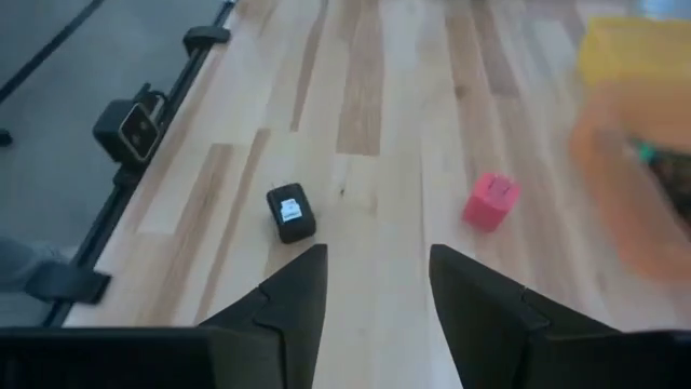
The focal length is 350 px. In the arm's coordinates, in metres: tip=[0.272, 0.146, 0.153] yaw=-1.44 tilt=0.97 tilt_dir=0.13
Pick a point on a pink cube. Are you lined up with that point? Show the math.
Pink cube: pixel (495, 193)
Spot straight below the gripper: (358, 362)
Offset right in the picture ≈ 0.113 m
Offset up in the picture ≈ 0.123 m
Picture right, in the arm's axes = (cos(yaw), sin(yaw)) = (cos(-1.44), sin(-1.44)) = (0.130, -0.991)
Picture up, in the arm's axes = (-sin(yaw), cos(yaw)) = (0.991, 0.130)
Move = offset right · picture right + offset up · picture up = 0.113 · (0.130, -0.991) + 0.123 · (0.991, 0.130) = (0.137, -0.096) m
Goal = tip + move = (0.272, 0.146) + (0.137, -0.096) = (0.409, 0.050) m
Length of the move = √(0.137² + (-0.096)²) = 0.167 m
Lined up (within 0.02 m)? 0.167 ≥ 0.02, so no
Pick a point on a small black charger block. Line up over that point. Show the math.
Small black charger block: pixel (286, 199)
Spot straight below the gripper: (358, 362)
Offset right in the picture ≈ -0.060 m
Offset up in the picture ≈ 0.119 m
Picture right, in the arm's axes = (cos(yaw), sin(yaw)) = (cos(-1.44), sin(-1.44)) = (0.130, -0.991)
Picture up, in the arm's axes = (-sin(yaw), cos(yaw)) = (0.991, 0.130)
Move = offset right · picture right + offset up · picture up = -0.060 · (0.130, -0.991) + 0.119 · (0.991, 0.130) = (0.110, 0.075) m
Goal = tip + move = (0.272, 0.146) + (0.110, 0.075) = (0.382, 0.221) m
Length of the move = √(0.110² + 0.075²) = 0.133 m
Lined up before the move (within 0.02 m)? 0.133 ≥ 0.02, so no
